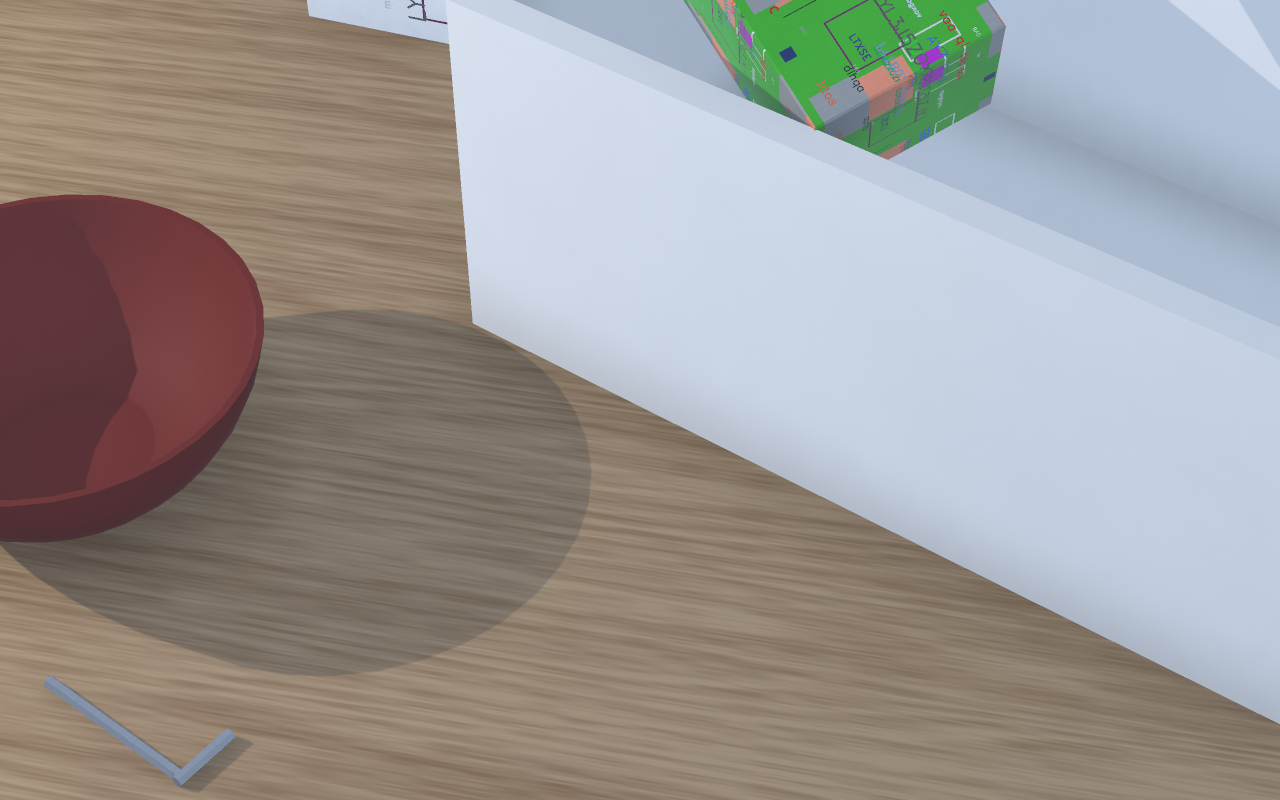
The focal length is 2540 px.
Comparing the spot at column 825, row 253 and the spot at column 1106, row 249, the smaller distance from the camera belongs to the spot at column 825, row 253.
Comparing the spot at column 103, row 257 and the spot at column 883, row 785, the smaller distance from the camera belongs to the spot at column 883, row 785.
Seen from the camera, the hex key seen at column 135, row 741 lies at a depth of 92.4cm.
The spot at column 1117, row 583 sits 93.4cm from the camera.
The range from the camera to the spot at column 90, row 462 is 102.2cm.
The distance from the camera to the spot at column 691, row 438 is 103.3cm.
